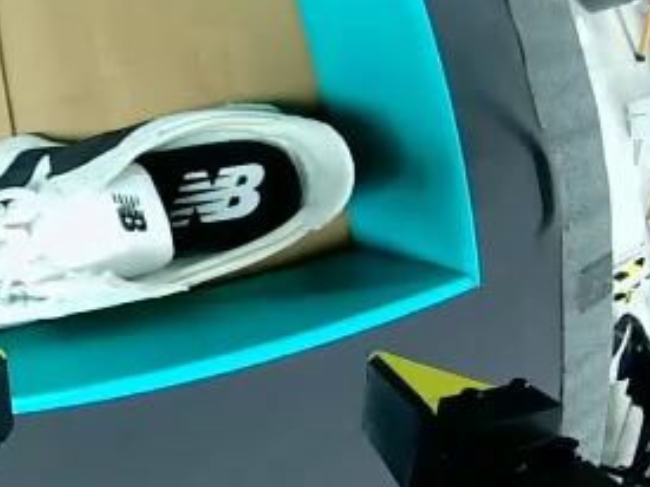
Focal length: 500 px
the surface at (447, 176) depth estimate (millimetres): 235
distance from camera to the surface at (199, 299) (millimetres): 287
measured depth of the surface at (313, 91) (millimetres): 336
the surface at (417, 152) depth (from camera) (millimetres): 255
the surface at (88, 334) depth (millimetres): 243
the surface at (124, 315) distance from viewpoint (millimetres): 271
the surface at (216, 256) observed depth (millimetres): 242
point-to-point distance the surface at (199, 299)–the surface at (124, 315) (millimetres): 46
